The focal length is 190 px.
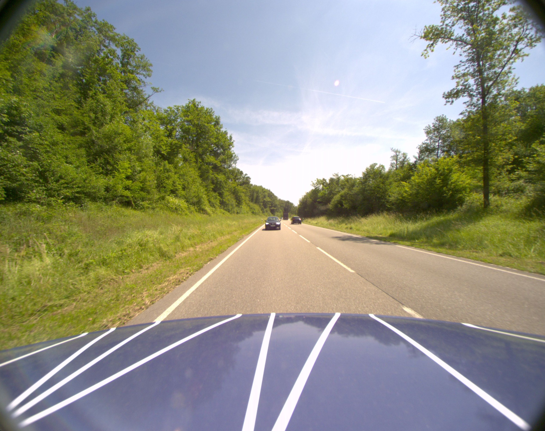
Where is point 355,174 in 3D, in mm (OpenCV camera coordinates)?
(13091, -6930, 30499)

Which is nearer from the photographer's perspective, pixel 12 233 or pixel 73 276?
pixel 73 276

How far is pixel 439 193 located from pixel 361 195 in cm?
1418

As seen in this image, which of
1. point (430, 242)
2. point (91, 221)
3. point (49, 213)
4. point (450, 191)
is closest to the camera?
point (49, 213)

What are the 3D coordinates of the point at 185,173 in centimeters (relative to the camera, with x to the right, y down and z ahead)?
(-1152, -568, 2493)

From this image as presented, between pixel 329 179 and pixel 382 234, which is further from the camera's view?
pixel 329 179

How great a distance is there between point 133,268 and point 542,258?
43.0 feet

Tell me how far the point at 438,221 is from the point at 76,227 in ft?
69.3

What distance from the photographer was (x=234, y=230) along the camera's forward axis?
19849 mm

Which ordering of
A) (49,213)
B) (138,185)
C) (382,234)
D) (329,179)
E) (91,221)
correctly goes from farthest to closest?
1. (329,179)
2. (382,234)
3. (138,185)
4. (91,221)
5. (49,213)

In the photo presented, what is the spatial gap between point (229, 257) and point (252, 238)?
613 centimetres

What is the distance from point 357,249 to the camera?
9128 mm

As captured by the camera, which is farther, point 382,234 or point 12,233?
point 382,234

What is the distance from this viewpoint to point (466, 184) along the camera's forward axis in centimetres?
1556

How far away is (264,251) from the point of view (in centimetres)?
903

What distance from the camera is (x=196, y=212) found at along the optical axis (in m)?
24.0

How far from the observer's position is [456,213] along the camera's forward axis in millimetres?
14862

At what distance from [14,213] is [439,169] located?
2550cm

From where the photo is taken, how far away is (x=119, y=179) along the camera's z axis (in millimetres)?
11813

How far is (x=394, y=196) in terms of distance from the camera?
20.9 metres

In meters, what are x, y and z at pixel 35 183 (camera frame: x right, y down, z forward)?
(-10.16, -1.44, 8.17)

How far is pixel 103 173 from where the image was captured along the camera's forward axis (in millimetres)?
13069

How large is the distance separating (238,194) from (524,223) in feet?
160
